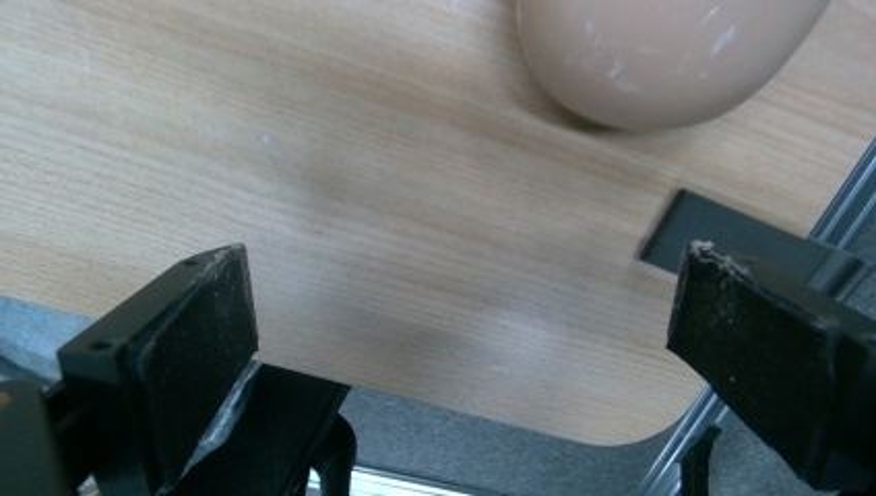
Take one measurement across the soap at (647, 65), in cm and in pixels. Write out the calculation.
Physical size ≈ 4.5 cm
Endpoints: (527, 65), (781, 65)
Apparent size = 781 − 527 = 254 px
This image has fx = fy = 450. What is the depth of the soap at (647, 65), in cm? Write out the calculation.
Depth = focal length × physical size / apparent size = 450 × 4.5 / 254 = 8.0 cm
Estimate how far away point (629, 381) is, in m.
0.133
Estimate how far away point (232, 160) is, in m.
0.109
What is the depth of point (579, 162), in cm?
10.8
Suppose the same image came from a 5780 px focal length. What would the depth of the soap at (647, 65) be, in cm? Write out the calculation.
Depth = focal length × physical size / apparent size = 5780 × 4.5 / 254 = 102.4 cm
